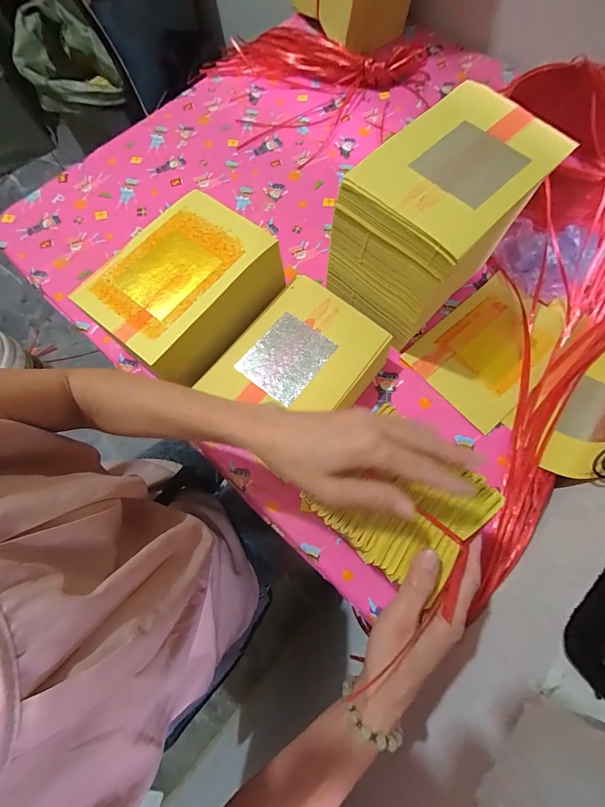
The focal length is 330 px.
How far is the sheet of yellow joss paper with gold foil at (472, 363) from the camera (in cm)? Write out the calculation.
Endpoints: (560, 302), (459, 413)
True size: about 23.0 cm
Size in the image = sqrt((560 - 459)^2 + (413 - 302)^2) = 150 px
Distance = focal length * true size / size in the image = 330 * 23.0 / 150 = 50.6 cm
